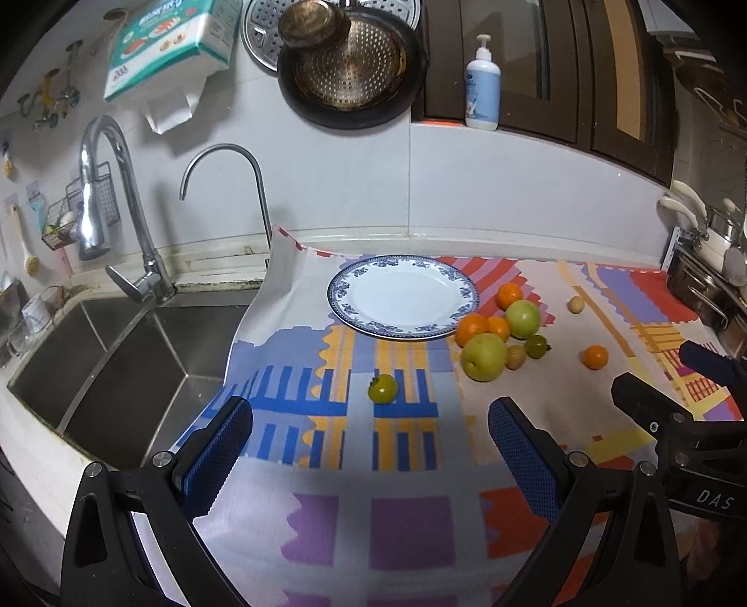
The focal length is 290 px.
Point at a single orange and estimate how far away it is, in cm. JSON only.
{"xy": [595, 356], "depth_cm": 27.2}
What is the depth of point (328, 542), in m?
0.162
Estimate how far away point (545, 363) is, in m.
0.299
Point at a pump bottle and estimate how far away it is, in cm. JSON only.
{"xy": [482, 87], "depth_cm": 32.8}
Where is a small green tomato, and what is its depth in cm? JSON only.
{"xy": [535, 346], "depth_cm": 29.7}
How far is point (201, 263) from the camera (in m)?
0.526
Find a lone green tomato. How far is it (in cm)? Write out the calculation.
Pixel: (382, 389)
Edges: (383, 373), (383, 404)
Apparent span = 404 - 373 = 31 px
Physical span ≈ 3.0 cm
Depth = focal length * physical span / apparent span = 290 * 3.0 / 31 = 28.1 cm
